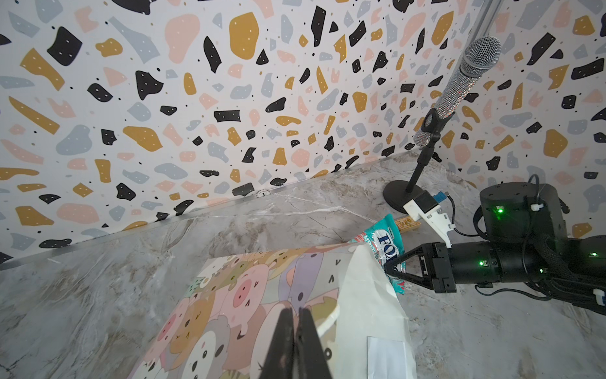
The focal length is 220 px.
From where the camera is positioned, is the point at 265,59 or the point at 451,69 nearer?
the point at 265,59

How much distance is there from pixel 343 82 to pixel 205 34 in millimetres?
308

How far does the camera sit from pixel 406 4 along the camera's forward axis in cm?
49.7

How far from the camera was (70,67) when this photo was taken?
318 millimetres

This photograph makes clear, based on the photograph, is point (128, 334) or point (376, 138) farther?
point (376, 138)

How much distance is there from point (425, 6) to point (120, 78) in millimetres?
631

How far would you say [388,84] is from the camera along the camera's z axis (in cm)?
60.2

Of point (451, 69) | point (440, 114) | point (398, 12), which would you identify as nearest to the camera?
point (440, 114)

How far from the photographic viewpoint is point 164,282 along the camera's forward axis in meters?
0.402

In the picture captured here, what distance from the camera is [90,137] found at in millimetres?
374

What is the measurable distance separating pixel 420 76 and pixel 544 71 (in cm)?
25.6

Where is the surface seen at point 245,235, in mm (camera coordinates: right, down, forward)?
(-129, 98, 487)

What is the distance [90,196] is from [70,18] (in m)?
0.284

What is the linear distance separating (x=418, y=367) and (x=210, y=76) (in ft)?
1.881

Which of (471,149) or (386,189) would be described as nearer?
(386,189)

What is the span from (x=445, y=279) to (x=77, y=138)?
0.618 m

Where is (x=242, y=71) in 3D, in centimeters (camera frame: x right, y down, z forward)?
(-11.6, -21.0, 42.6)

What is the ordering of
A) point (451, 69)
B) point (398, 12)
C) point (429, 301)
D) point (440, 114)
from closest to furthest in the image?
point (429, 301) < point (440, 114) < point (398, 12) < point (451, 69)

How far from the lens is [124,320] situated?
353 mm

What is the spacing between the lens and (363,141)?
2.254 ft

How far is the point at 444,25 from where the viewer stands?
0.571 meters

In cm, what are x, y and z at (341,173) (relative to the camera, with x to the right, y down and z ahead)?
(11.6, -4.1, 66.8)

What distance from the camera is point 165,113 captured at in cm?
40.7
